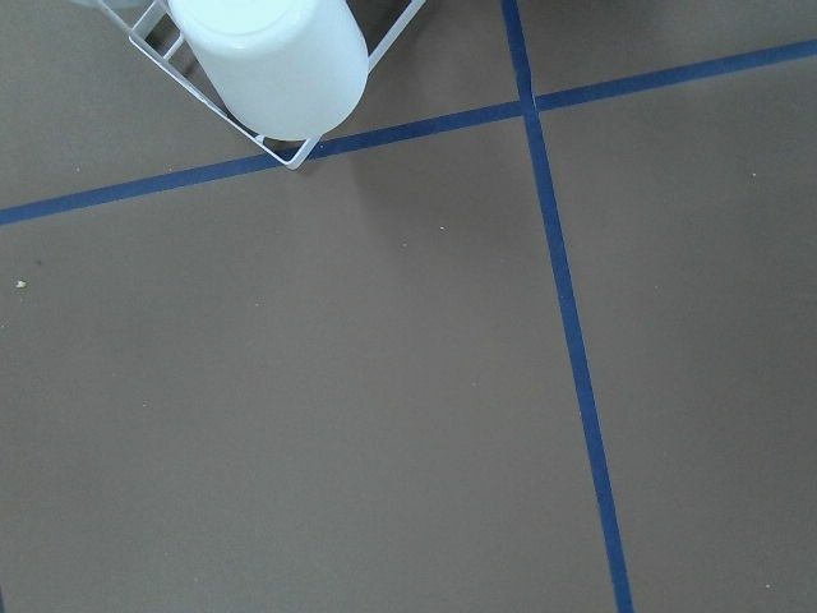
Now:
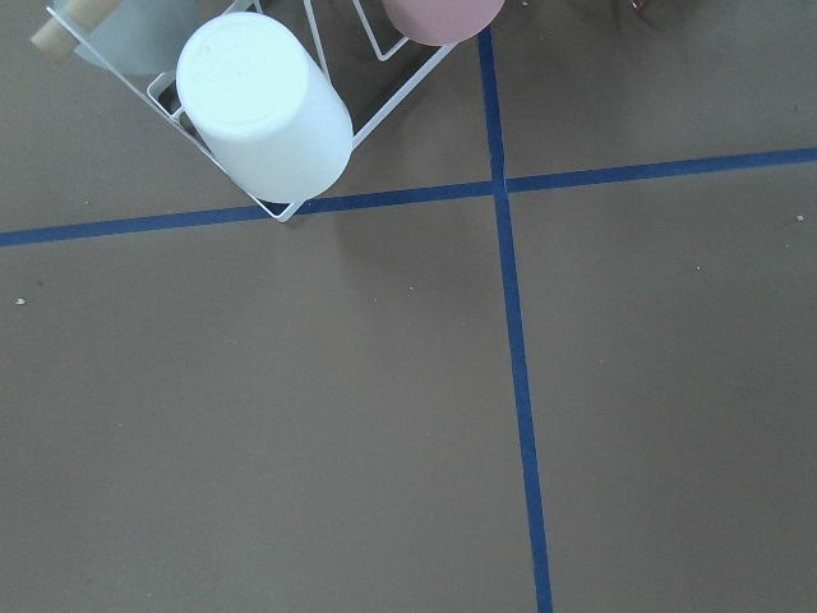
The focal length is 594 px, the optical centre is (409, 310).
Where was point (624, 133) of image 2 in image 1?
[662, 32]
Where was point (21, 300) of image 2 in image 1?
[21, 283]
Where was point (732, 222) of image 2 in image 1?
[788, 121]
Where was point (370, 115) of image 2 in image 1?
[381, 36]
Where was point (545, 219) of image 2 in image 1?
[582, 136]
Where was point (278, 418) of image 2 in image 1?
[312, 381]
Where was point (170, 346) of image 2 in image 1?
[187, 316]
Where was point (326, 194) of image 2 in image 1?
[337, 134]
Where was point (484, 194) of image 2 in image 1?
[512, 116]
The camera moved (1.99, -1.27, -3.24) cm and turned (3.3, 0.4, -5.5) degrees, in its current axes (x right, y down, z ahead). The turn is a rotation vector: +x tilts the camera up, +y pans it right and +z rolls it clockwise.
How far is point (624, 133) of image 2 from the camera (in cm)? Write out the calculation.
In image 1: (662, 32)
Lens distortion: small
Corrected for the turn = (662, 32) rotated by (-3.3, -0.4, 5.5) degrees = (674, 98)
Disparity in x = 674 - 624 = 50 px
Pixels from centre = 674 - 409 = 265 px
Depth = (focal length * move right - pixels from centre * move ahead) / disparity = (594 * 1.99 - 265 * (-3.24)) / 50 = (1182.06 - (-858.6)) / 50 = 2040.66 / 50 = 40.8 cm
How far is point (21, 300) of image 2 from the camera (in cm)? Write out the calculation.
In image 1: (21, 283)
Lens distortion: small
Corrected for the turn = (21, 283) rotated by (-3.3, -0.4, 5.5) degrees = (19, 280)
Disparity in y = 280 - 300 = -20 px
Pixels from centre = 280 - 310 = -30 px
Depth = (focal length * move down - pixels from centre * move ahead) / disparity = (594 * (-1.27) - (-30) * (-3.24)) / (-20) = (-754.38 - 97.2) / (-20) = -851.58 / (-20) = 42.6 cm
